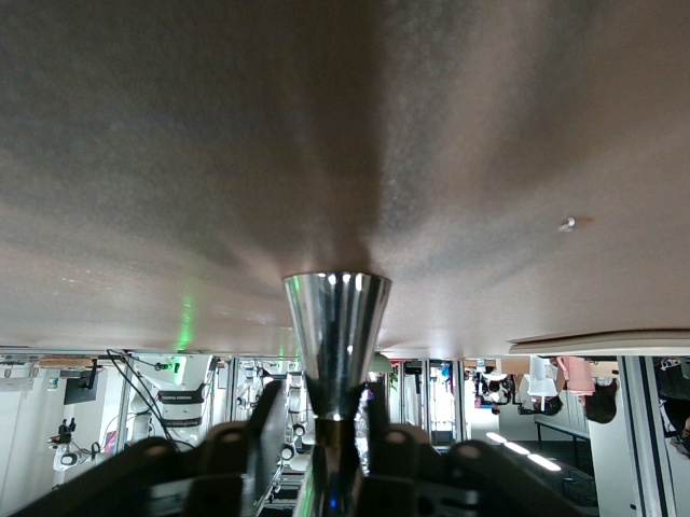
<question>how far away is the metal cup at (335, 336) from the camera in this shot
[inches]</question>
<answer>5.6 inches.</answer>
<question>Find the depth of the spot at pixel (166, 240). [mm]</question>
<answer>109 millimetres.</answer>
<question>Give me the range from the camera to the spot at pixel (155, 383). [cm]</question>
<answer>119.1 centimetres.</answer>
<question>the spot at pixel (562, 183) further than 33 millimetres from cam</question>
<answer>Yes.</answer>
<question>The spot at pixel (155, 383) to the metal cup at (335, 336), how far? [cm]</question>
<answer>122.5 centimetres.</answer>
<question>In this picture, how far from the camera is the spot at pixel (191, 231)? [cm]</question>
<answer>10.1 centimetres.</answer>
